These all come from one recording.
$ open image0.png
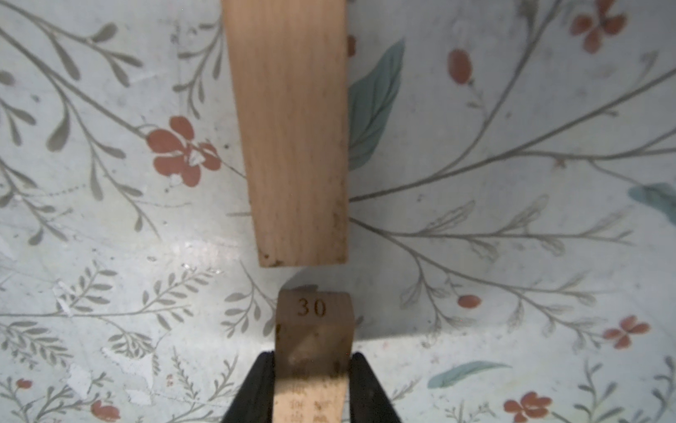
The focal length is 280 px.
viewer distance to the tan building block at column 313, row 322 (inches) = 3.2
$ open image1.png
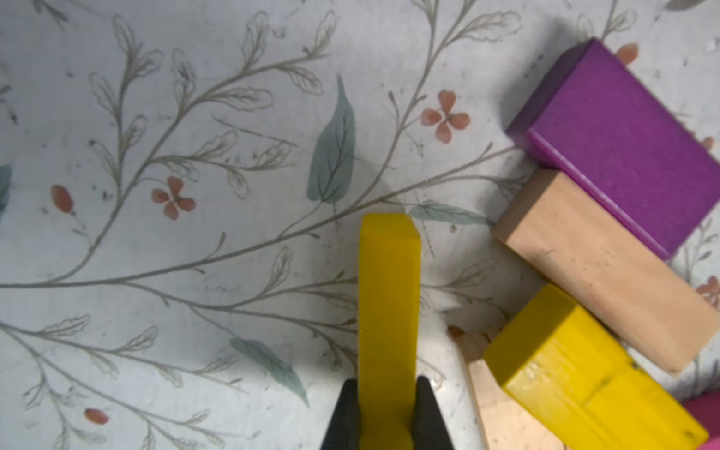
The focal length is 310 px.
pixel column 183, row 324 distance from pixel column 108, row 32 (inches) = 3.3
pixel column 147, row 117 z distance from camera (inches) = 3.7
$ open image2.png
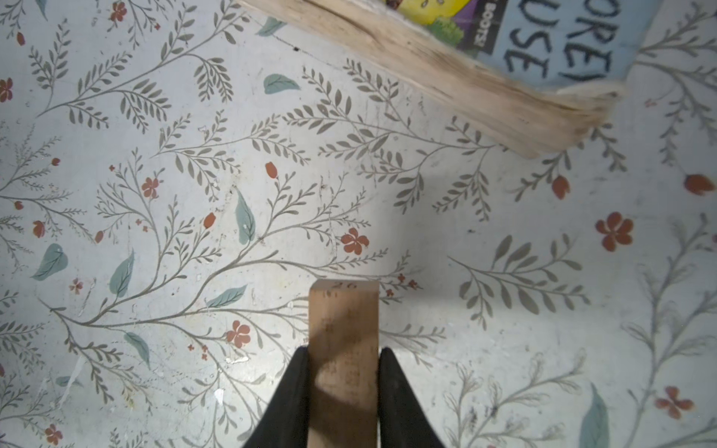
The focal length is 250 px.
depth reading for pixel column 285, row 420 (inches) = 2.5
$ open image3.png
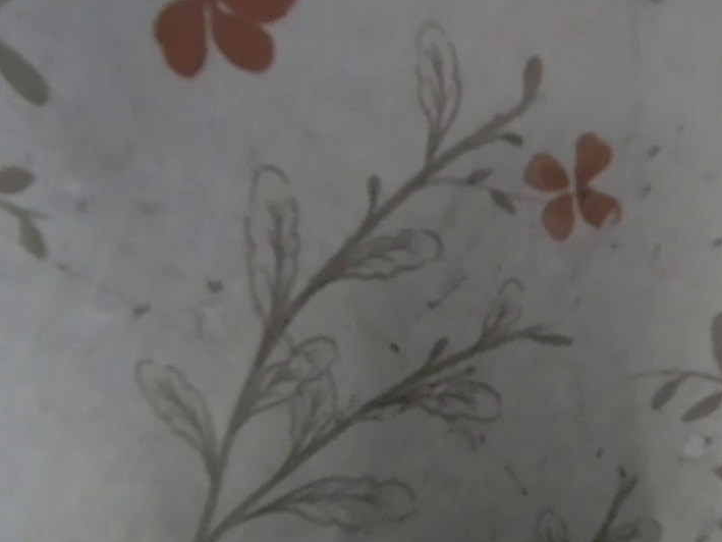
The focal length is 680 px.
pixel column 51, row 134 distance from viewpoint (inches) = 3.4
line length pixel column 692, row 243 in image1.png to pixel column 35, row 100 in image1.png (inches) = 8.3
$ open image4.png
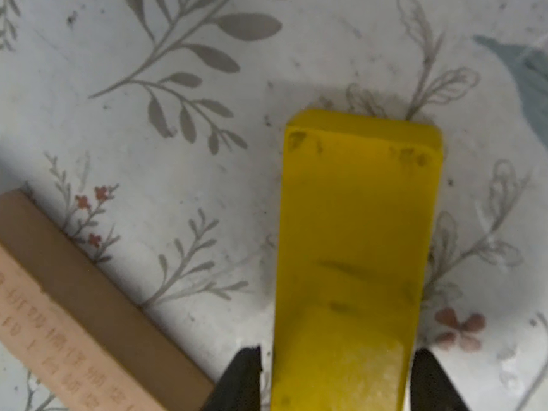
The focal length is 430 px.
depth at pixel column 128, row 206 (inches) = 4.6
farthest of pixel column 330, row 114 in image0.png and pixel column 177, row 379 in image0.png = pixel column 177, row 379 in image0.png
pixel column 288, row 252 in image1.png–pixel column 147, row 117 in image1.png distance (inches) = 2.2
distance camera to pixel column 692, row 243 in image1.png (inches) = 3.9
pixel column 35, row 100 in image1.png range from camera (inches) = 3.7
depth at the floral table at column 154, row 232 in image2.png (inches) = 6.5
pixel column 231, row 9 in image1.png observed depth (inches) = 3.5
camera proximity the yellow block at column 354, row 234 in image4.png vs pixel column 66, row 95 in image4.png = yellow block at column 354, row 234 in image4.png
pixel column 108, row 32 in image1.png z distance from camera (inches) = 3.6
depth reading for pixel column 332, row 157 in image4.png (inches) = 3.1
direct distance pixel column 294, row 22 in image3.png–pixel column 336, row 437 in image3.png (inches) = 1.9
